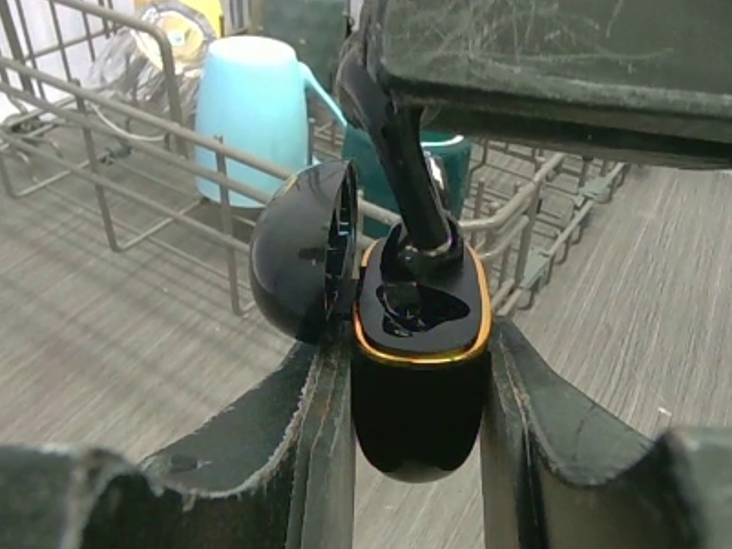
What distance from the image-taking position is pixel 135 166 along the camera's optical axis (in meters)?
0.634

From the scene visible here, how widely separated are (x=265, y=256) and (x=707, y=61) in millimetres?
68

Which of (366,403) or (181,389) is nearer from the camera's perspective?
(366,403)

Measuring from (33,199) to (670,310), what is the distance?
504 mm

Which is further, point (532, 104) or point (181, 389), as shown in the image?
point (181, 389)

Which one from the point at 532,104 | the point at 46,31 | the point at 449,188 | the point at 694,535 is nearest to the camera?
the point at 694,535

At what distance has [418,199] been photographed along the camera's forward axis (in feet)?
0.350

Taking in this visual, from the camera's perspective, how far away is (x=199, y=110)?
50.7 centimetres

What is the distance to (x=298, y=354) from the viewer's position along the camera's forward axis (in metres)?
0.121

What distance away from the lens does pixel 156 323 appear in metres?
0.488

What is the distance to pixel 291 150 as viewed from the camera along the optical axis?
514mm

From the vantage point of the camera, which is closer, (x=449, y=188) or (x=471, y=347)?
(x=471, y=347)

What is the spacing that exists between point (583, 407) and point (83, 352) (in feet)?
1.396

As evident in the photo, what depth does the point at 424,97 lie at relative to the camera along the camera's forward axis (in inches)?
3.49

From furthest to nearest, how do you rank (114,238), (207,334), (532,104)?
(114,238), (207,334), (532,104)

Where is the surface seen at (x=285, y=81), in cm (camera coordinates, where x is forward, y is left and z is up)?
(49.3, 5.4, 13.3)

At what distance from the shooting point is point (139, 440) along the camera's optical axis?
41.4cm

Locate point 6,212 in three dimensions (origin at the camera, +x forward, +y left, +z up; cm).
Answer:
(58.1, 27.8, 4.9)

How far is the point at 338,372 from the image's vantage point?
11.0cm

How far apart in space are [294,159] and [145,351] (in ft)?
0.543

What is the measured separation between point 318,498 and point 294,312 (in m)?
0.030

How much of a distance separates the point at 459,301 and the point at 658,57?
4.9 cm

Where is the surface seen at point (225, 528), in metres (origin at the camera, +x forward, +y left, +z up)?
(0.049, 0.009, -0.017)
